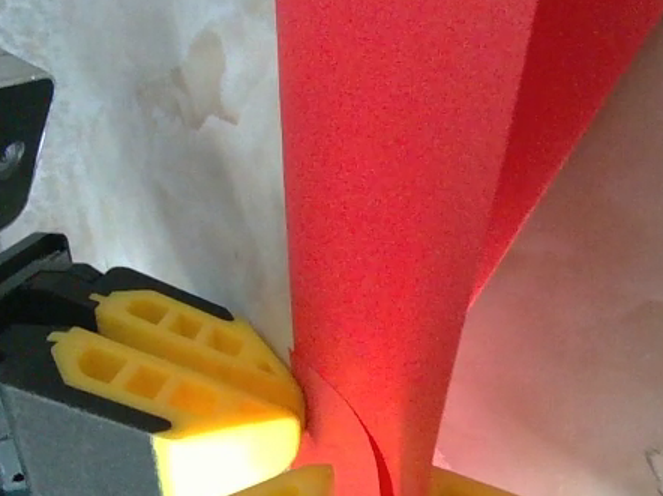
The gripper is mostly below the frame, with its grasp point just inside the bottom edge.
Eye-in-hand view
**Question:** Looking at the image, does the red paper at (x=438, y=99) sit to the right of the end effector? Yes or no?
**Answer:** yes

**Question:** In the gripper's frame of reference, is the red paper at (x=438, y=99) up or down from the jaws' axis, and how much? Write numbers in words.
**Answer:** up six centimetres

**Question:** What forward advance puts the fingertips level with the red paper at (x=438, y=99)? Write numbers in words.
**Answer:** three centimetres

